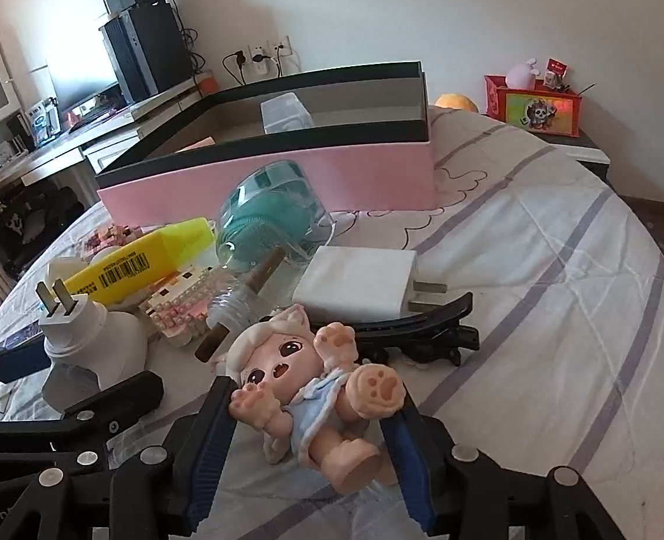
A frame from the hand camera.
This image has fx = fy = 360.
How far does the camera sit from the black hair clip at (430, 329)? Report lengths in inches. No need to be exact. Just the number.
5

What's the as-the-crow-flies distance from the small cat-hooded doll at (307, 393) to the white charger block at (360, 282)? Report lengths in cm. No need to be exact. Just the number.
7

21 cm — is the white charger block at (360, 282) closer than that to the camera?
Yes.

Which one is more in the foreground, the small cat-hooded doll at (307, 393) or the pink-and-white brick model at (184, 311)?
small cat-hooded doll

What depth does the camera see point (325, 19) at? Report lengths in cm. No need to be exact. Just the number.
113

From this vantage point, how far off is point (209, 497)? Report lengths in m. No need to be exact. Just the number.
0.07

